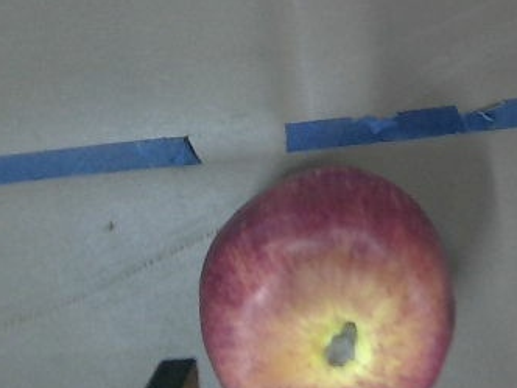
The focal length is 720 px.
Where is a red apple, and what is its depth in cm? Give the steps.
Position in the image: (329, 304)
Edges: (213, 365), (443, 250)
Apparent size = √((443 − 213)² + (365 − 250)²) = 257 px
True size ≈ 7.1 cm
Distance from the camera = focal length × true size ÷ apparent size = 720 × 7.1 ÷ 257 = 19.9 cm
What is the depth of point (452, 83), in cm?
24.5
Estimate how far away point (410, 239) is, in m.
0.200
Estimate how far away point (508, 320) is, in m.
0.251
